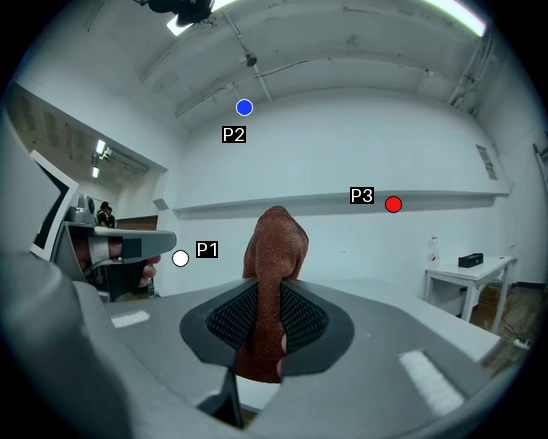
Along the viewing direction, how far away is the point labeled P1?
About 1.58 meters.
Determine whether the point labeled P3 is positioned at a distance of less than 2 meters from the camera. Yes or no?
Yes.
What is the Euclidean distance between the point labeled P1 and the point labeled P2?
About 2.38 meters.
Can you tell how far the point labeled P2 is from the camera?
About 1.53 meters.
